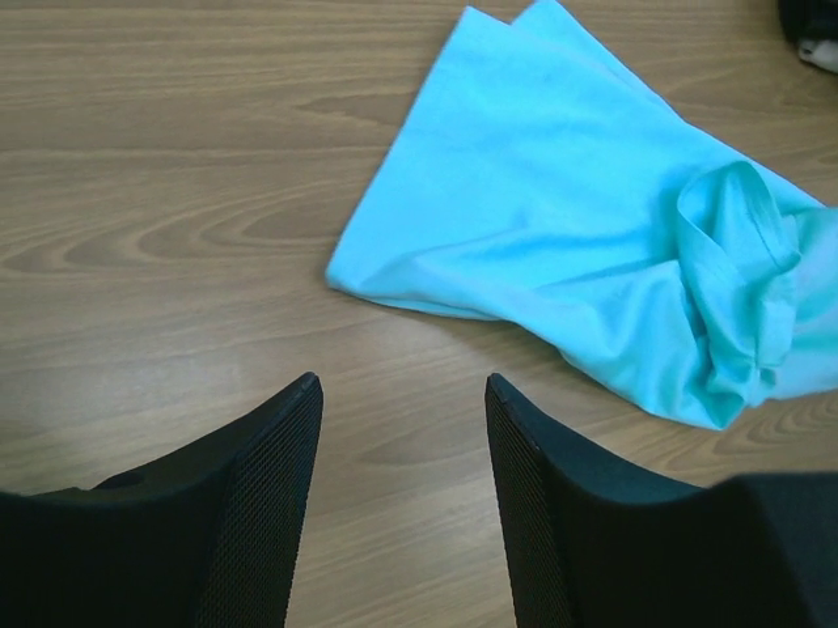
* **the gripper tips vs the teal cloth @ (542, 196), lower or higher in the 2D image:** lower
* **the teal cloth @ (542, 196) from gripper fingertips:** 26 cm
